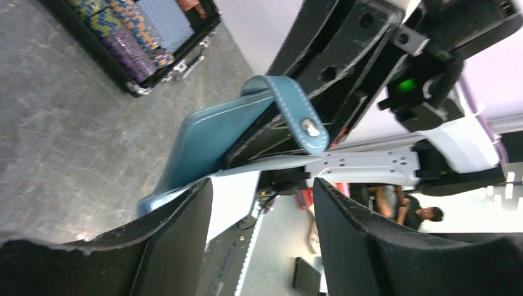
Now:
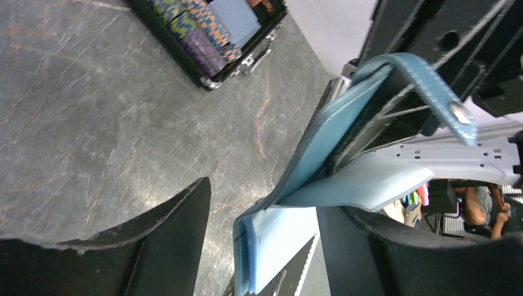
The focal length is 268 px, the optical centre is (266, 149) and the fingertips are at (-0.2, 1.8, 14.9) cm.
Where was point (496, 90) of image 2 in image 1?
[409, 114]
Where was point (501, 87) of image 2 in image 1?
[412, 111]
